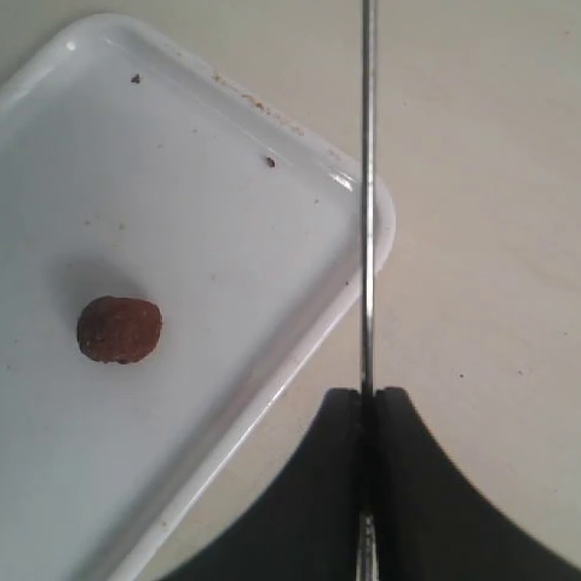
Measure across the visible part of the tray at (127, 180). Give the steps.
Real size ≈ 20.5 cm
Edges: (167, 39), (167, 535)
Apparent size = 535 - 39 = 496 px
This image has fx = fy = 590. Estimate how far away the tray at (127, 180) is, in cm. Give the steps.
Distance from the camera = focal length * real size / apparent size = 590 * 20.5 / 496 = 24.4 cm
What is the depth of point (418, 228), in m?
0.236
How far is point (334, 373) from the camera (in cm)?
22.1
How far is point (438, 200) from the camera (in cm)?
23.9
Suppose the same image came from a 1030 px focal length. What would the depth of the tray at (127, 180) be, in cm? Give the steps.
Distance from the camera = focal length * real size / apparent size = 1030 * 20.5 / 496 = 42.6 cm
